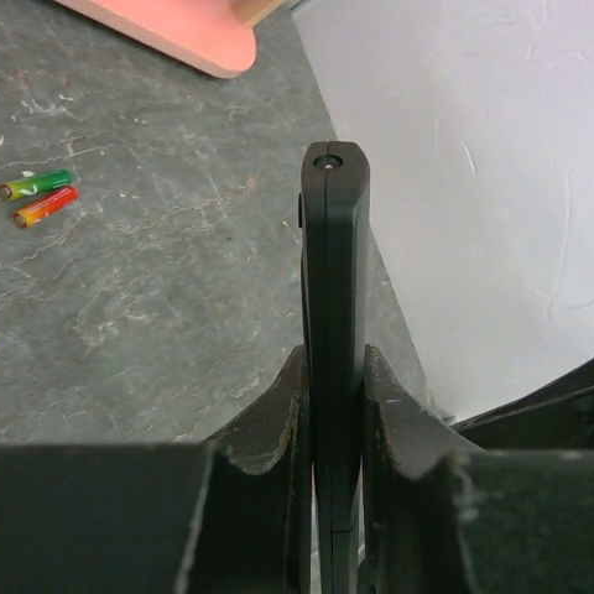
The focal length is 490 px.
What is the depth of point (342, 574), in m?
0.146
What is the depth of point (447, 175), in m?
0.715
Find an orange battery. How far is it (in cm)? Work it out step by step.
Location: (34, 213)
Opposite edges: (15, 222), (76, 191)
Size in the image = sqrt((76 - 15)^2 + (222 - 191)^2) = 68 px
Real size ≈ 4.2 cm
Distance from the camera = focal length * real size / size in the image = 490 * 4.2 / 68 = 30.3 cm
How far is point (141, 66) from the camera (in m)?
0.411
